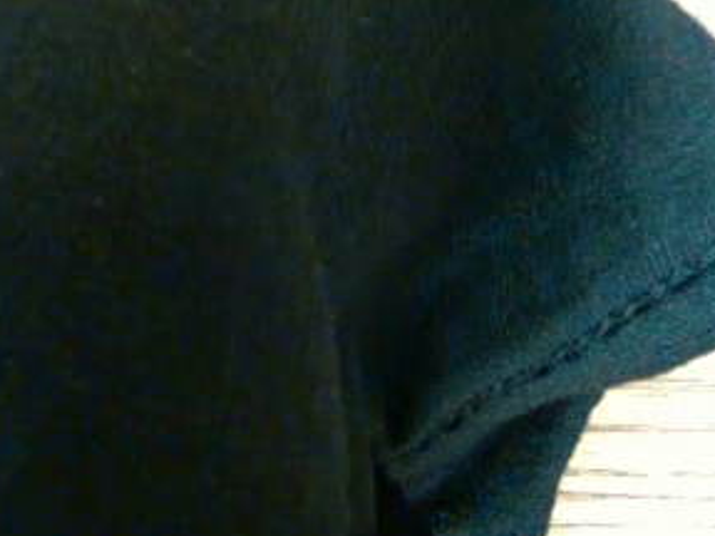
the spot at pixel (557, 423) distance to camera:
120 millimeters
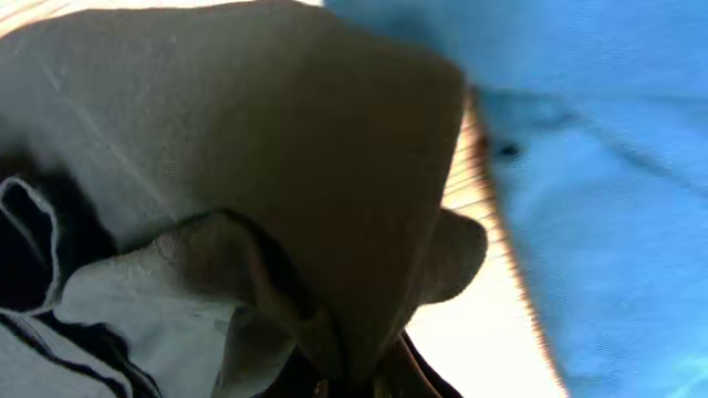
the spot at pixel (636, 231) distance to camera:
144 millimeters
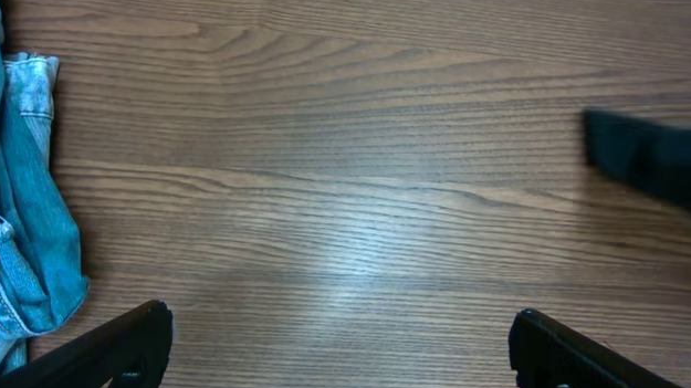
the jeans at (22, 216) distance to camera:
207 millimeters
